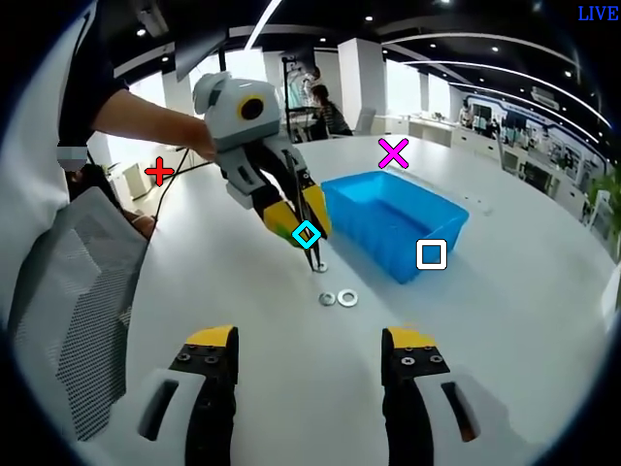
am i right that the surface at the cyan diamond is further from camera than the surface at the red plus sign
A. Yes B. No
B
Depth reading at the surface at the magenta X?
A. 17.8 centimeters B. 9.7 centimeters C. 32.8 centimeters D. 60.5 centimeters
D
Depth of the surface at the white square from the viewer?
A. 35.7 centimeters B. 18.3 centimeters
B
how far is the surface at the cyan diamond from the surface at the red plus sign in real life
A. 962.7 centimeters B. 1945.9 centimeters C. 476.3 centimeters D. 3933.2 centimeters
C
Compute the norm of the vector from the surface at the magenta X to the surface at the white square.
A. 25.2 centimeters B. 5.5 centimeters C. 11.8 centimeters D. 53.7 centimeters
D
